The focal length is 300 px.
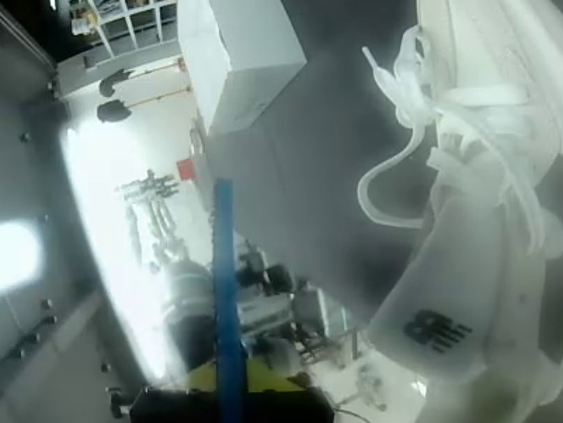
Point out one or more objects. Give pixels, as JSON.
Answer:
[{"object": "insole", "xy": [222, 277]}, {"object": "shoe", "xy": [500, 194]}]

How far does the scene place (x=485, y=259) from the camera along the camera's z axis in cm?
9.0

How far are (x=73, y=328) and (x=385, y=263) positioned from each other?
4.005m

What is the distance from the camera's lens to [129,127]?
4005 mm

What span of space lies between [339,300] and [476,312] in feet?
1.417

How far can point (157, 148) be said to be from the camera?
13.482 ft

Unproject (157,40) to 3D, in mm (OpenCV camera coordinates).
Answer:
(-1842, -2868, 3944)

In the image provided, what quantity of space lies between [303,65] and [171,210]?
407.5 cm

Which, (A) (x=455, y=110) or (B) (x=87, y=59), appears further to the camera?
(B) (x=87, y=59)

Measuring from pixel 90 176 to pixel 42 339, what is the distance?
2.613m

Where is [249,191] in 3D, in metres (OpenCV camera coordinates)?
(-0.100, -0.062, 0.926)

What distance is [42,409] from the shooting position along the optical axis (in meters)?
1.734

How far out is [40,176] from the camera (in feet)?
11.214

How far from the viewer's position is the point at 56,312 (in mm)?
2983

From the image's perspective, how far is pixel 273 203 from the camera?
0.717 meters

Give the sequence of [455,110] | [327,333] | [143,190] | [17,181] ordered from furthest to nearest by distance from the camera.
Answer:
[17,181] → [327,333] → [143,190] → [455,110]

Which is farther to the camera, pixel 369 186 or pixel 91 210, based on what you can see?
pixel 91 210

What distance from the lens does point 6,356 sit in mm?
1617
